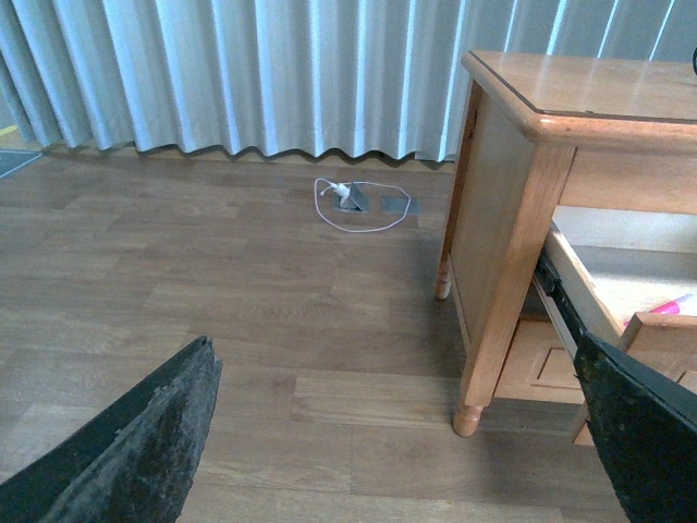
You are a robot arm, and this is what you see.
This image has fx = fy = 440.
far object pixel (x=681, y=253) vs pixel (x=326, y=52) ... Pixel (x=326, y=52)
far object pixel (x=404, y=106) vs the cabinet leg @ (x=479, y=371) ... Pixel (x=404, y=106)
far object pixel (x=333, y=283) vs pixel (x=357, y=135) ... Pixel (x=357, y=135)
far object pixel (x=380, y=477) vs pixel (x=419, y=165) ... Pixel (x=419, y=165)
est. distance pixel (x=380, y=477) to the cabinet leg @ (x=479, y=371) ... 0.2 meters
